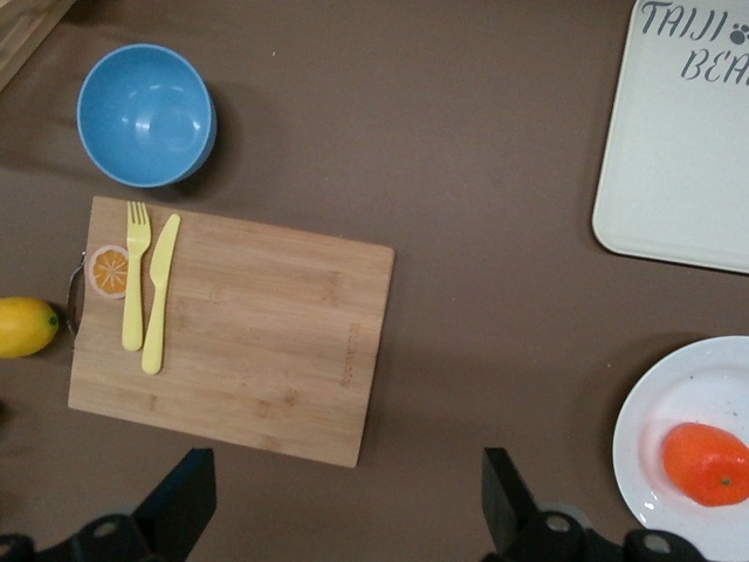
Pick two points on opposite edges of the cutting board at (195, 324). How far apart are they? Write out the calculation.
True size ≈ 32.1 cm
Edge pixels: (84, 303), (374, 358)
Size in the image = √((374 − 84)² + (358 − 303)²) = 295 px
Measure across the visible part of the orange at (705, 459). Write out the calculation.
True size ≈ 7.2 cm
Edge pixels: (705, 425), (705, 505)
Size in the image = 505 − 425 = 80 px
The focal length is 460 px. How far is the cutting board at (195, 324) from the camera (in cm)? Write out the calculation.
Distance = focal length × true size ÷ size in the image = 460 × 32.1 ÷ 295 = 50.1 cm
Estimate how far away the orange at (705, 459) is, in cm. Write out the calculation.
Distance = focal length × true size ÷ size in the image = 460 × 7.2 ÷ 80 = 41.4 cm
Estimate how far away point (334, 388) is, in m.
0.477
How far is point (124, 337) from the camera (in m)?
0.485
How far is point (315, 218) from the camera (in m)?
0.480
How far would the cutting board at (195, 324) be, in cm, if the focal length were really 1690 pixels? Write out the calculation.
Distance = focal length × true size ÷ size in the image = 1690 × 32.1 ÷ 295 = 183.9 cm
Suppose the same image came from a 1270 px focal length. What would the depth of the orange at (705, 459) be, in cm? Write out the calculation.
Distance = focal length × true size ÷ size in the image = 1270 × 7.2 ÷ 80 = 114.3 cm
